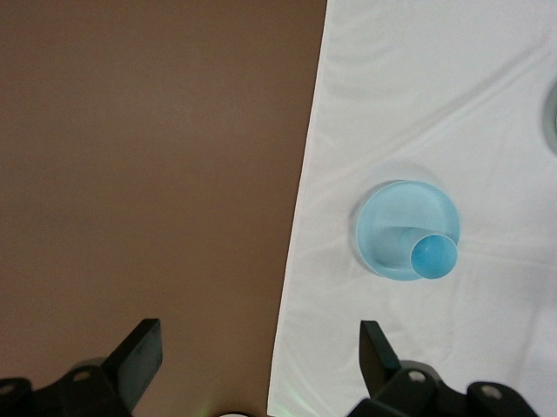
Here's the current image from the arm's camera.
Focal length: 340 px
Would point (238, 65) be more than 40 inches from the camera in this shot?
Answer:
No.
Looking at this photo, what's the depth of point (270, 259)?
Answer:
24.9 inches.
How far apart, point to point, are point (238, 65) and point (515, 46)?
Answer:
18.2 inches.
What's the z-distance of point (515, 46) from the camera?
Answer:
21.8 inches.
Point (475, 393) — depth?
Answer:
3.8 inches.
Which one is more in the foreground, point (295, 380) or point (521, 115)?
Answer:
Point (521, 115).
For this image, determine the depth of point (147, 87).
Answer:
23.1 inches.
